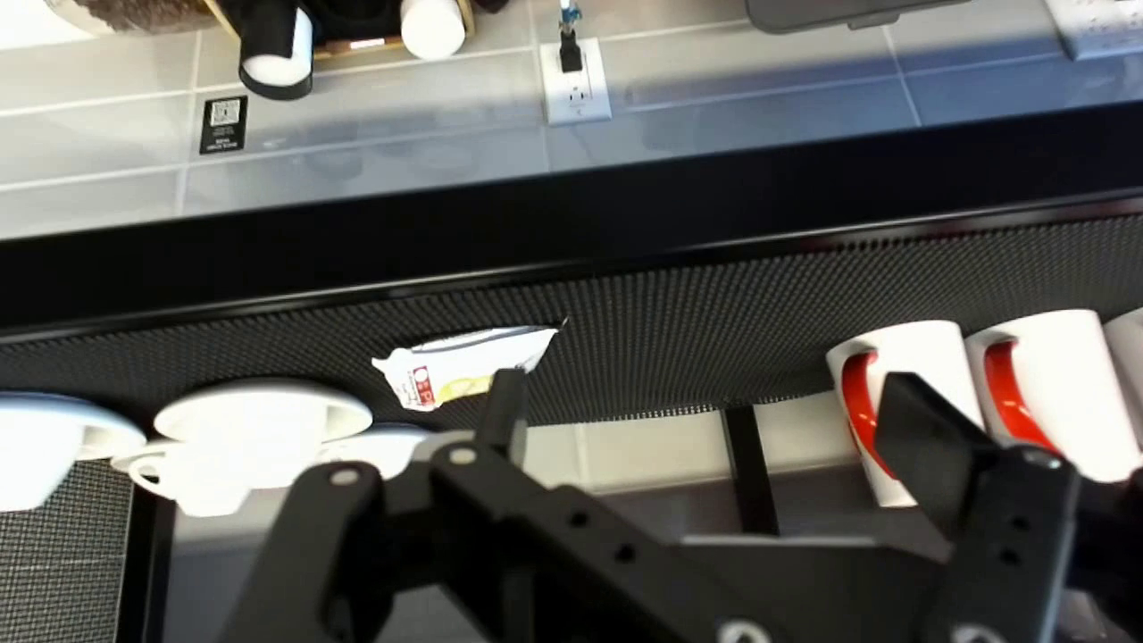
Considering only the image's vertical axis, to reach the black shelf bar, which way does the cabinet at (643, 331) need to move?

up

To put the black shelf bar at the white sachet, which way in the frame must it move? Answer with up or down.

down

